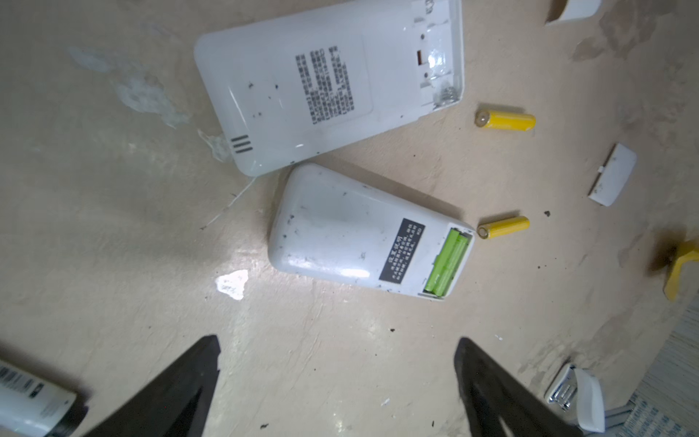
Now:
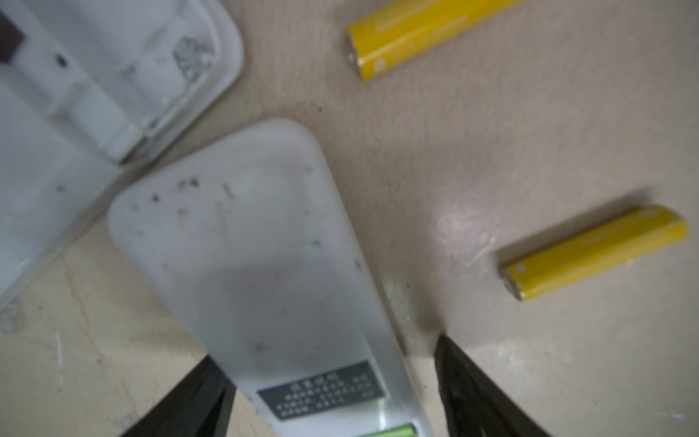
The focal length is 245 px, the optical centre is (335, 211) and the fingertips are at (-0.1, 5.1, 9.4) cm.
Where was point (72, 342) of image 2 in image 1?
[261, 188]
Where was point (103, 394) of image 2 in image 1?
[236, 245]
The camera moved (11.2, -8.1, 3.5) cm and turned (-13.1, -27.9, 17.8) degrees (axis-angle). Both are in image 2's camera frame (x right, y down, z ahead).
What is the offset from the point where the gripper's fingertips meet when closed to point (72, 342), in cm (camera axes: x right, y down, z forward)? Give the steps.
Match in image 1: (261, 188)
Lens distortion: small
Without the rotation = (261, 188) rotated by (13.1, 27.9, -17.8) degrees = (369, 136)
Parallax in x = 369 − 72 = 297 px
Pixels from centre = 369 − 335 = 34 px
Depth = (focal length × move right − pixels from centre × move ahead) ÷ parallax = (245 × 11.2 − 34 × 3.5) ÷ 297 = (2744 − 119) ÷ 297 = 2625 ÷ 297 = 8.8 cm
Right of the camera ≈ -9.5 cm
Down from the camera ≈ 4.5 cm
From the fingertips = (right, down, depth) − fingertips = (-9.5, 4.5, 8.8) − (-0.1, 5.1, 9.4) = (-9.4, -0.6, -0.6) cm
Between the fingers? no
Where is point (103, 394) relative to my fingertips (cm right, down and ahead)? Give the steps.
Match in image 1: (236, 245)
Lens distortion: small
Without the rotation = (236, 245) rotated by (13.1, 27.9, -17.8) degrees = (365, 197)
Parallax in x = 365 − 103 = 262 px
Pixels from centre = 365 − 335 = 30 px
Depth = (focal length × move right − pixels from centre × move ahead) ÷ parallax = (245 × 11.2 − 30 × 3.5) ÷ 262 = (2744 − 105) ÷ 262 = 2639 ÷ 262 = 10.1 cm
Right of the camera ≈ -9.6 cm
Down from the camera ≈ 7.1 cm
From the fingertips = (right, down, depth) − fingertips = (-9.6, 7.1, 10.1) − (-0.1, 5.1, 9.4) = (-9.5, 2.0, 0.7) cm
Between the fingers? no
